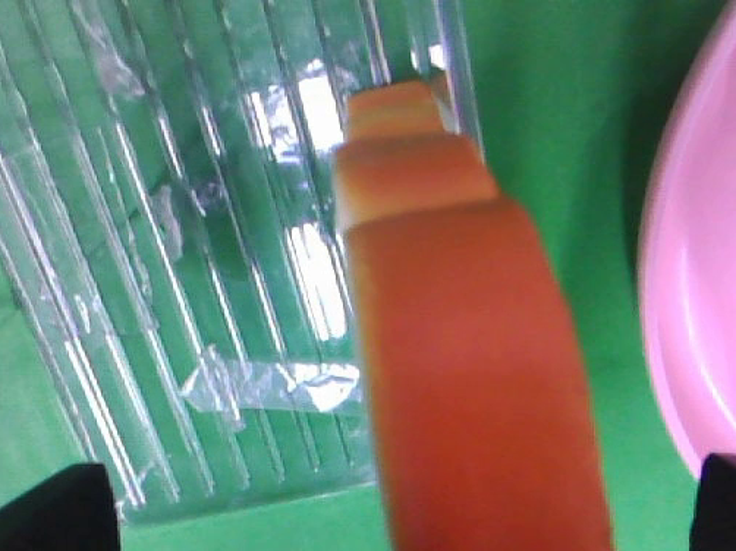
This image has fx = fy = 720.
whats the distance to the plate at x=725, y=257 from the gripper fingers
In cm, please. 11.8 centimeters away.
